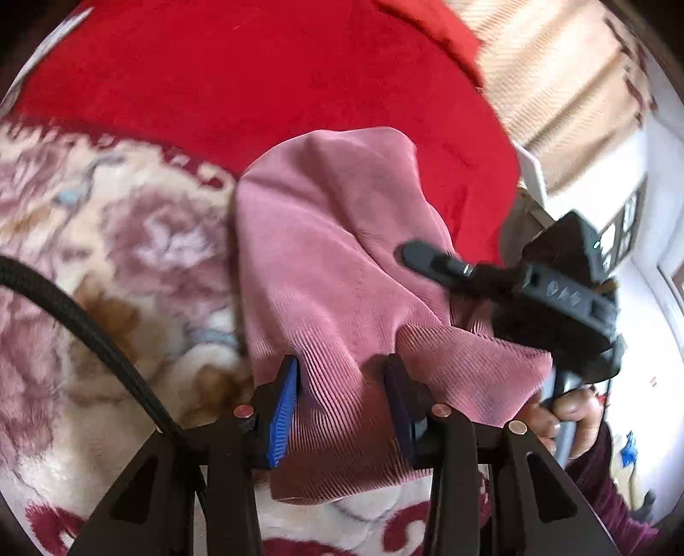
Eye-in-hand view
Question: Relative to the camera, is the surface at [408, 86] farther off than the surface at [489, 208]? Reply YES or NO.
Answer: NO

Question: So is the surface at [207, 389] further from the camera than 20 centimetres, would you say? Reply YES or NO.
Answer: NO

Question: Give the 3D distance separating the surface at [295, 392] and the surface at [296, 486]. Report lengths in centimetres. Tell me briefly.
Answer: approx 4.4 centimetres

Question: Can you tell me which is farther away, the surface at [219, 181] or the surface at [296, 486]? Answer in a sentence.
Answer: The surface at [219, 181] is deeper.

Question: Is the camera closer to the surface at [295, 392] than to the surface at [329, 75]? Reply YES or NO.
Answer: YES

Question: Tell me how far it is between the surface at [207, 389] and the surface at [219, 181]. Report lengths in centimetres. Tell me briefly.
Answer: Looks like 21.9 centimetres.

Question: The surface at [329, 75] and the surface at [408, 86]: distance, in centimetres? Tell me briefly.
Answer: Roughly 17.8 centimetres in a straight line.

